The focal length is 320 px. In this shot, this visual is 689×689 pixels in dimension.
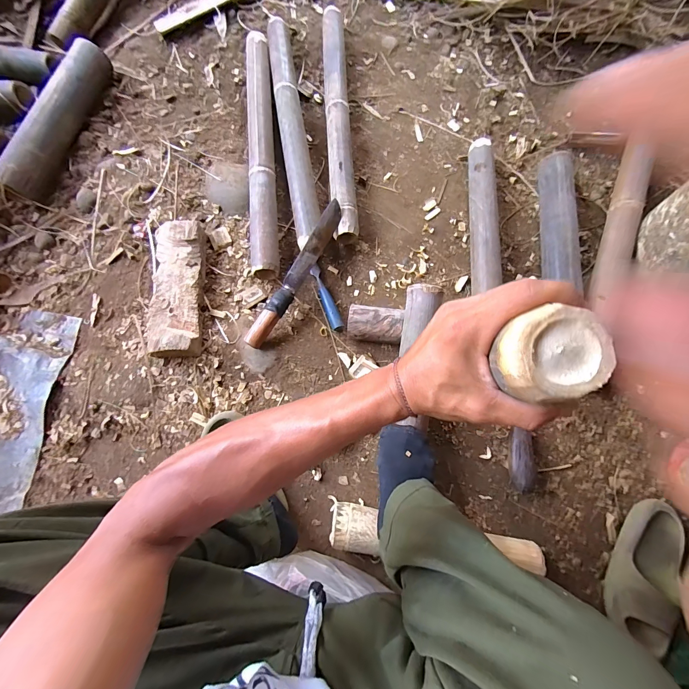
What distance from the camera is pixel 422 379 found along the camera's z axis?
0.230m

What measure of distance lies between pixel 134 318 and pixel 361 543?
0.640 m

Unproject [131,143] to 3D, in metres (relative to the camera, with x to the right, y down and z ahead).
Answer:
(-0.531, -0.501, 0.806)

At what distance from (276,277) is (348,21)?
756 millimetres

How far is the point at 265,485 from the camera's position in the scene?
25.4 cm

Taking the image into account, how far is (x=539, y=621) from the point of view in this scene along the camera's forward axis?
185 mm

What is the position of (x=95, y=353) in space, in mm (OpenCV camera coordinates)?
(-523, 19, 682)

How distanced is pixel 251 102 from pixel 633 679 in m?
1.016

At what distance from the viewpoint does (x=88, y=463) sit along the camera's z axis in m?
0.653

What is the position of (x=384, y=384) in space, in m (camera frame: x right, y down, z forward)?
(0.031, 0.031, 0.249)

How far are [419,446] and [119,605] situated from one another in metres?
0.439

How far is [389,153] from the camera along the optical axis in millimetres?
789

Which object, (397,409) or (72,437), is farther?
(72,437)

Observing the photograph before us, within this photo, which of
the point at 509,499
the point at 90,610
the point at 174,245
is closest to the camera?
the point at 90,610

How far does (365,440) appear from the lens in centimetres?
65.1

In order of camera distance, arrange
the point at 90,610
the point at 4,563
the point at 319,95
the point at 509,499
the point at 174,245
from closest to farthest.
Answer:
1. the point at 90,610
2. the point at 4,563
3. the point at 509,499
4. the point at 174,245
5. the point at 319,95

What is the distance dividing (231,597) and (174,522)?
202 mm

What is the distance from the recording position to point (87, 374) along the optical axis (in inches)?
26.51

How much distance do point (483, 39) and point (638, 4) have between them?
33.5 centimetres

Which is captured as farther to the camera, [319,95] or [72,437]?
[319,95]

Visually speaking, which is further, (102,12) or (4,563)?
(102,12)

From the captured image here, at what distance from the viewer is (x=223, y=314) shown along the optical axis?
70.1 cm

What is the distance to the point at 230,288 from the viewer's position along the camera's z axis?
72.9 centimetres
